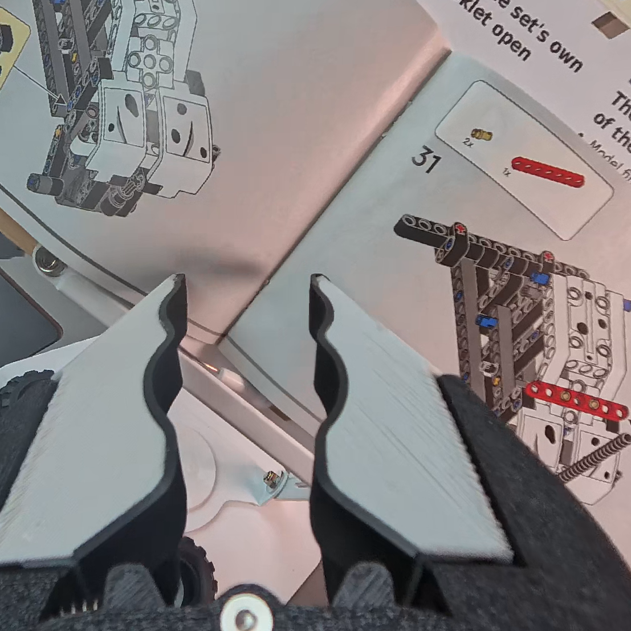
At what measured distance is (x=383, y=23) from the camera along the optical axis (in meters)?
0.15

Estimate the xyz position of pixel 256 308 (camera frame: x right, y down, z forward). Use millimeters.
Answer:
(-23, -3, 165)

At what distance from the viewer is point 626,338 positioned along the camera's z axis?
17.2 cm

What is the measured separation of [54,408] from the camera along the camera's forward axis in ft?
0.26

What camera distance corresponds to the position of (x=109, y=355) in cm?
9.3

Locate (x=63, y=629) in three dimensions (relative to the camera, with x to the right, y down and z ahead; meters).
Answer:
(-0.028, 0.035, 0.046)

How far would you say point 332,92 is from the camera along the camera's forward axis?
149mm

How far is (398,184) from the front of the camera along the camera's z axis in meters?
0.16

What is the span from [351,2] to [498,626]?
15.8 cm

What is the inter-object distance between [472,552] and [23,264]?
0.37m

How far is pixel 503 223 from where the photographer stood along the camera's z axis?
16.3 centimetres

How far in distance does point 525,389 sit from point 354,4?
5.45 inches

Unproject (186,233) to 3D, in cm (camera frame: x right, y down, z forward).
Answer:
(-4.5, -2.8, 15.2)

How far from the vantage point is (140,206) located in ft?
0.49

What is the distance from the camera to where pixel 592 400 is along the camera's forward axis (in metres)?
0.18
